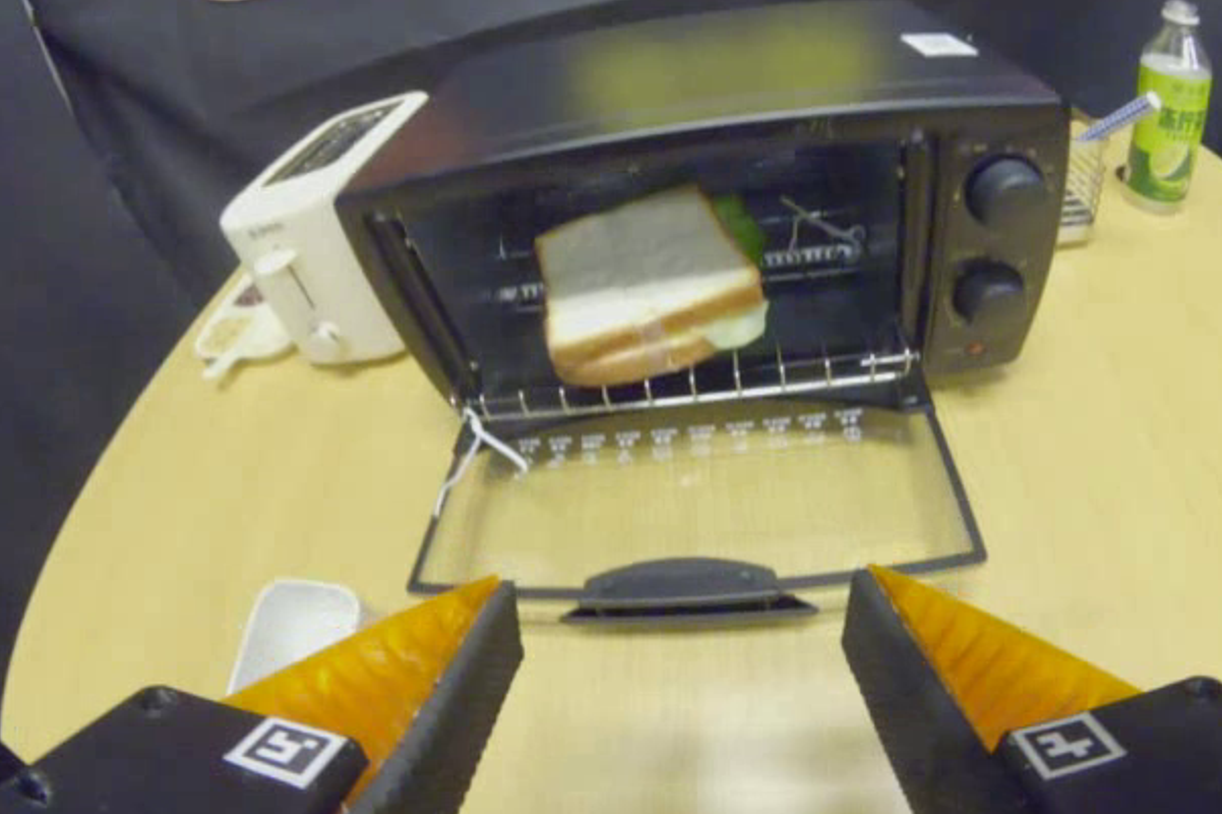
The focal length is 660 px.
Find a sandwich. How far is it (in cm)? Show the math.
Position in the image: (651, 292)
Opposite edges: (542, 322), (752, 255)
Size in pixels = sqrt((752 - 542)^2 + (322 - 255)^2) = 220 px
Physical size ≈ 10.7 cm
Distance = focal length * physical size / size in pixels = 660 * 10.7 / 220 = 32.1 cm
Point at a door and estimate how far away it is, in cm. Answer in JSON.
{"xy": [694, 513], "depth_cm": 31.4}
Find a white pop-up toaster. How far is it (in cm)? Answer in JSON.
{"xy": [314, 226], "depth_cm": 36.1}
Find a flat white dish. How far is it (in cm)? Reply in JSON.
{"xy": [289, 623], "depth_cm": 26.6}
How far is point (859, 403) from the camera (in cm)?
32.7
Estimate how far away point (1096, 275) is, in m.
0.397
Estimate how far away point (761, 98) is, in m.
0.256
